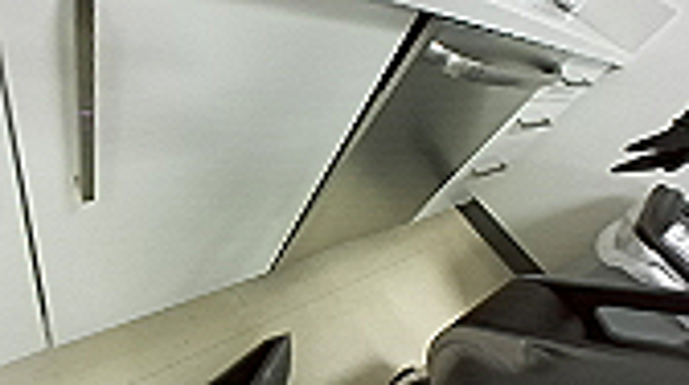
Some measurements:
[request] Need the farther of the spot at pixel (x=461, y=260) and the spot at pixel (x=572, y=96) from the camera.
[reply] spot at pixel (x=461, y=260)
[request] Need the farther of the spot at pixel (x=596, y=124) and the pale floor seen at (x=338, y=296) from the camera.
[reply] spot at pixel (x=596, y=124)
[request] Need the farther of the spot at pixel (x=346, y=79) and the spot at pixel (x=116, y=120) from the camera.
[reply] spot at pixel (x=346, y=79)
